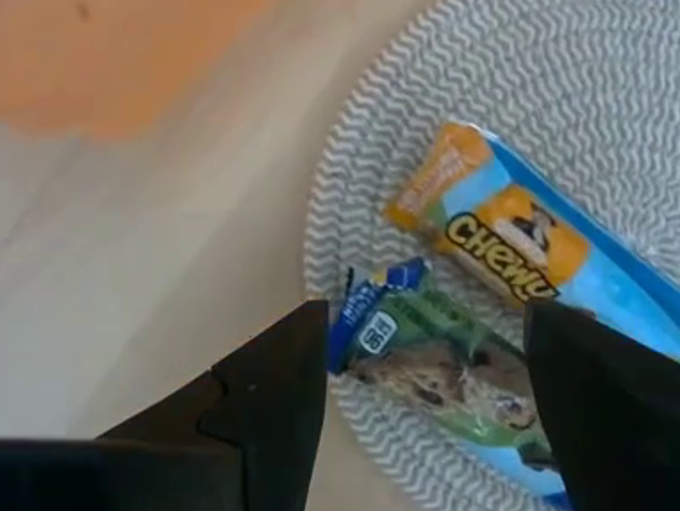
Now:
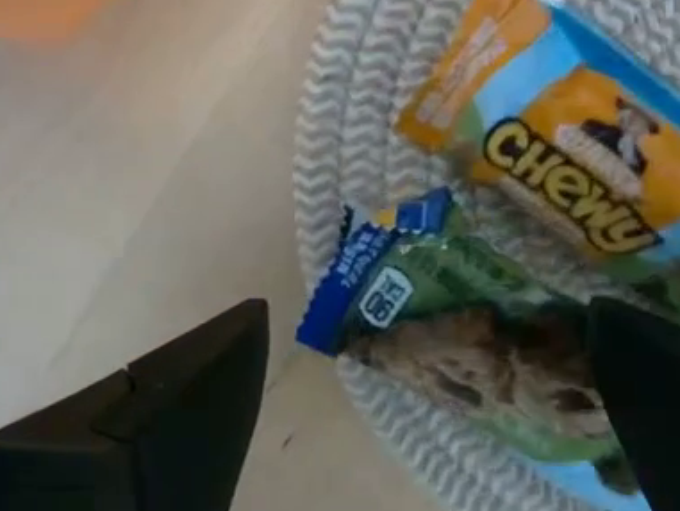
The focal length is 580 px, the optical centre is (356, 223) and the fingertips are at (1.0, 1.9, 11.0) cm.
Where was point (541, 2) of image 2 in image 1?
[484, 139]
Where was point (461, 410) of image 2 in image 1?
[428, 409]
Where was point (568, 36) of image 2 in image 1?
[503, 164]
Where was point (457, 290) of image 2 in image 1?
[427, 328]
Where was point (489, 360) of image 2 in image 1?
[448, 374]
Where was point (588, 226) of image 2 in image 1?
[512, 283]
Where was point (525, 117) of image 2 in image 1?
[475, 212]
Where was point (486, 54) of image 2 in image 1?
[450, 169]
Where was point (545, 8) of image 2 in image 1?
[486, 143]
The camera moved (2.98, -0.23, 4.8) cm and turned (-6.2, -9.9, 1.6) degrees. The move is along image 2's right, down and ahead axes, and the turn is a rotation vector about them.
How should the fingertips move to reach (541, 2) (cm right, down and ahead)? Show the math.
Match in image 1: (484, 139)
Lens distortion: small
Without the rotation = (484, 139) rotated by (6.2, 9.9, -1.6) degrees = (595, 61)
Disparity in y = 61 − 2 = 59 px
Pixels from centre = 61 − 223 = -162 px
Depth = (focal length × move down − pixels from centre × move ahead) ÷ disparity = (580 × (-0.23) − (-162) × 4.8) ÷ 59 = (-133.4 − (-777.6)) ÷ 59 = 644.2 ÷ 59 = 10.9 cm
Right of the camera = (x − centre x) × depth ÷ focal length = (541 − 356) × 10.9 ÷ 580 = 3.5 cm
Down from the camera = (y − centre y) × depth ÷ focal length = (2 − 223) × 10.9 ÷ 580 = -4.2 cm
Offset = (right, down, depth) − fingertips = (3.5, -4.2, 10.9) − (1.0, 1.9, 11.0) = (2.5, -6.1, -0.1) cm
Between the fingers? no
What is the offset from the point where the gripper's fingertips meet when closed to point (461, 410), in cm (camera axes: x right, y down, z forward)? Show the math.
Match in image 1: (428, 409)
Lens distortion: small
Without the rotation = (428, 409) rotated by (6.2, 9.9, -1.6) degrees = (534, 344)
Disparity in x = 534 − 461 = 73 px
Pixels from centre = 534 − 356 = 178 px
Depth = (focal length × move right − pixels from centre × move ahead) ÷ disparity = (580 × 2.98 − 178 × 4.8) ÷ 73 = (1728.4 − 854.4) ÷ 73 = 874 ÷ 73 = 12.0 cm
Right of the camera = (x − centre x) × depth ÷ focal length = (461 − 356) × 12.0 ÷ 580 = 2.2 cm
Down from the camera = (y − centre y) × depth ÷ focal length = (410 − 223) × 12.0 ÷ 580 = 3.9 cm
Offset = (right, down, depth) − fingertips = (2.2, 3.9, 12.0) − (1.0, 1.9, 11.0) = (1.2, 2.0, 1.0) cm
Between the fingers? no
